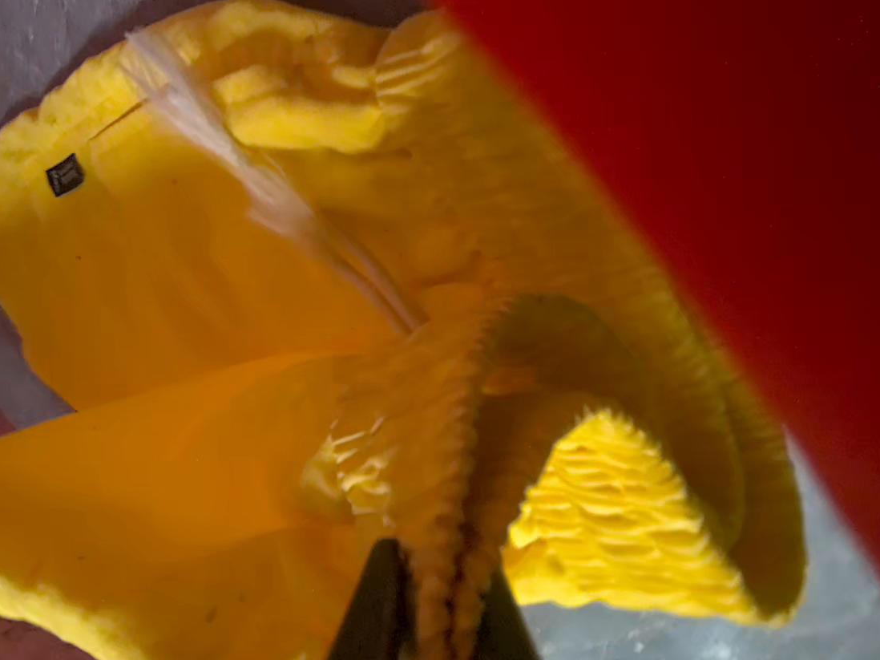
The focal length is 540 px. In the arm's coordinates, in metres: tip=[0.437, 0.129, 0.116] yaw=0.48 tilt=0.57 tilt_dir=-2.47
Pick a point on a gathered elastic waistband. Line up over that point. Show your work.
Gathered elastic waistband: pixel (607, 509)
Going straight down, the gripper lands at: (596, 274)
Offset right in the image ≈ 0.023 m
Offset up in the image ≈ -0.039 m
Image right, in the arm's axes = (cos(yaw), sin(yaw)) = (cos(0.48), sin(0.48)) = (0.887, 0.462)
Image up, in the arm's axes = (-sin(yaw), cos(yaw)) = (-0.462, 0.887)
Move = offset right × image right + offset up × image up = 0.023 × (0.887, 0.462) + (-0.039) × (-0.462, 0.887) = (0.038, -0.024) m
New position = tip + move = (0.437, 0.129) + (0.038, -0.024) = (0.475, 0.105) m
Distance to move = √(0.038² + (-0.024)²) = 0.045 m
Lined up before moving (within 0.02 m)? 0.045 ≥ 0.02, so no
